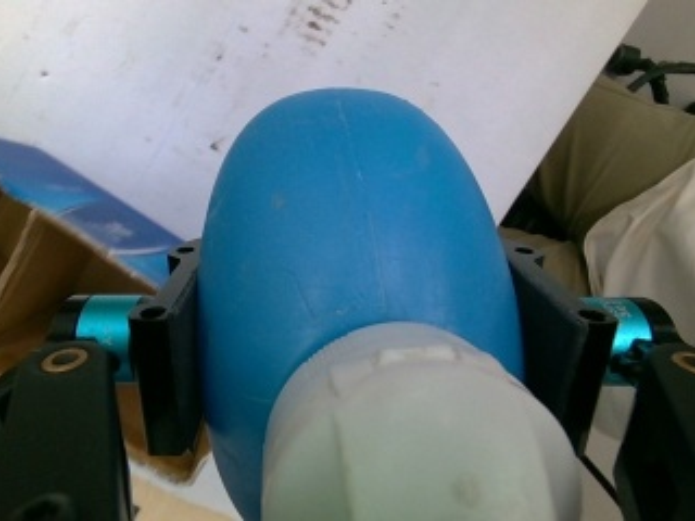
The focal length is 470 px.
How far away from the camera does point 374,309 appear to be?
0.258ft

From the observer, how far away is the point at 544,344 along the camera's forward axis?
0.09 metres

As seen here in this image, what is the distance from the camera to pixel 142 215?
401mm

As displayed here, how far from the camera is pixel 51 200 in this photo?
0.26 meters

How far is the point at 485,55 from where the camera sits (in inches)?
17.04

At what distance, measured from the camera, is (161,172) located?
405 mm

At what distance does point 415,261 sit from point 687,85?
4.613 ft

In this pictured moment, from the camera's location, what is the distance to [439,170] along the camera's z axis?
96mm

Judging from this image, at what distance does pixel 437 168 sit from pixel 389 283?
0.096ft

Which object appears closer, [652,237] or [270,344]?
[270,344]

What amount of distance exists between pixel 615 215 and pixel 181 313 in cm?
61.9

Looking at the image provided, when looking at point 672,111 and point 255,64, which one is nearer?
point 255,64

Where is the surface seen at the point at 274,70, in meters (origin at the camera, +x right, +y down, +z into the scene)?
(-0.064, -0.166, 0.408)

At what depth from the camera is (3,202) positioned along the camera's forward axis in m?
0.38

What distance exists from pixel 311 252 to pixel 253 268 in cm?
1.1

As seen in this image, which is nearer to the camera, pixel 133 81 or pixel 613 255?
pixel 133 81

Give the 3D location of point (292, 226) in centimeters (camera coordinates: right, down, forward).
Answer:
(-1.0, -0.6, 8.4)
